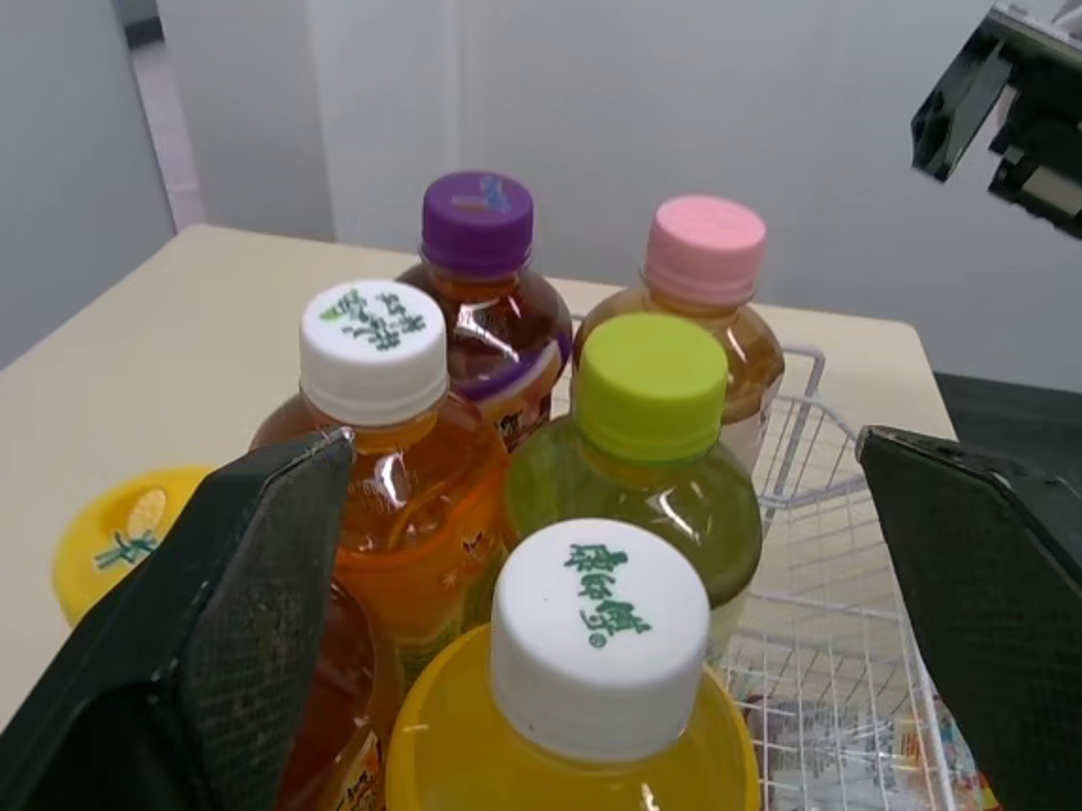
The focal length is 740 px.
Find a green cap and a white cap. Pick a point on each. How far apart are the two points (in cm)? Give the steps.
Green cap: pixel (652, 369), depth ≈ 14.3 cm
White cap: pixel (593, 680), depth ≈ 8.5 cm
Offset in the image plane ≈ 3.9 cm
Depth offset = 14.3 - 8.5 = 5.8 cm
Total distance = sqrt(offset in the image plane^2 + depth offset^2) = sqrt(3.9^2 + 5.8^2) = 7.0 cm
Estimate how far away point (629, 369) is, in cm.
14.2
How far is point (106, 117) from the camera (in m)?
0.854
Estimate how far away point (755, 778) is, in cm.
11.4
